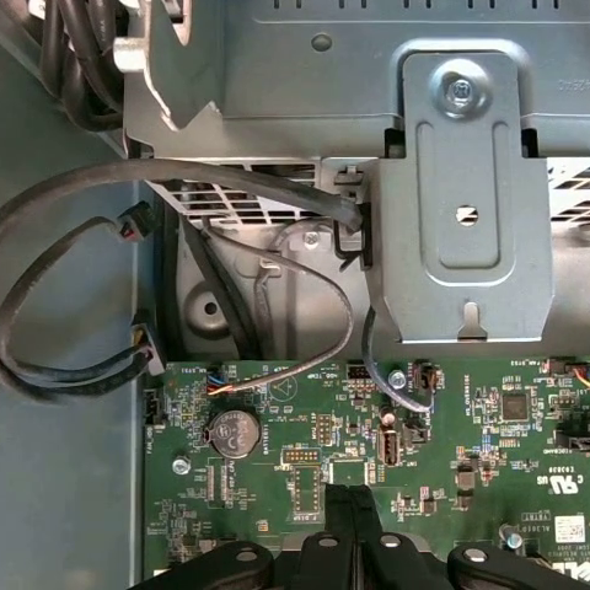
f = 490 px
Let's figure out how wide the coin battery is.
21 mm

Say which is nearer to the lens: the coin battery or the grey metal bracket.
the grey metal bracket

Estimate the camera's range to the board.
210 mm

